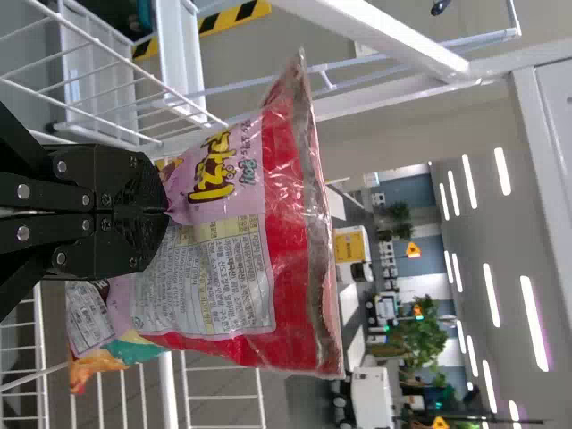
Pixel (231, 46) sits 154 centimetres from the camera.
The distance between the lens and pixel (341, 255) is 453 centimetres.
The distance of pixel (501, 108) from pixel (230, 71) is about 108 centimetres.
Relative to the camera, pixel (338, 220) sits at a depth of 668 centimetres.
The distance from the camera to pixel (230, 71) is 154 centimetres.
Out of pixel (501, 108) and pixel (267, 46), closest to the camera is pixel (501, 108).
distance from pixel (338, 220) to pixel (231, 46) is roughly 537 centimetres
